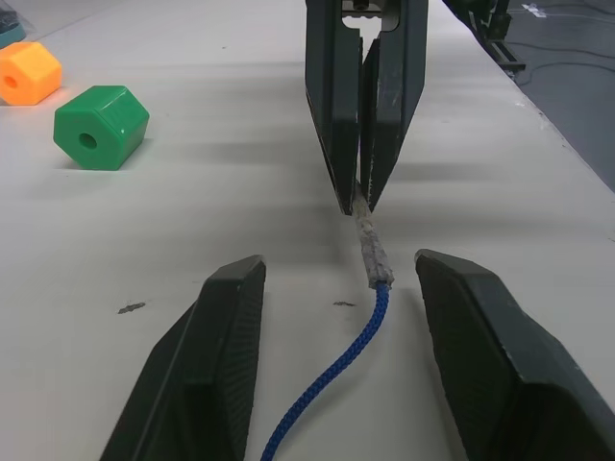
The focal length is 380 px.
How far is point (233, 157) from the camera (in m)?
0.17
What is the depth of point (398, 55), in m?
0.10
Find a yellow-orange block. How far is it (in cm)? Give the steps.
Pixel: (31, 72)
Edge pixels: (30, 42), (30, 104)
Size in pixels = 104 - 42 = 62 px
True size ≈ 3.7 cm
Depth = focal length * true size / size in pixels = 380 * 3.7 / 62 = 22.7 cm
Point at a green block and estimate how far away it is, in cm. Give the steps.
Pixel: (99, 127)
Edge pixels: (71, 156), (130, 93)
Size in pixels = sqrt((130 - 71)^2 + (156 - 93)^2) = 86 px
True size ≈ 3.9 cm
Depth = focal length * true size / size in pixels = 380 * 3.9 / 86 = 17.2 cm
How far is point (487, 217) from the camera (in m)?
0.14
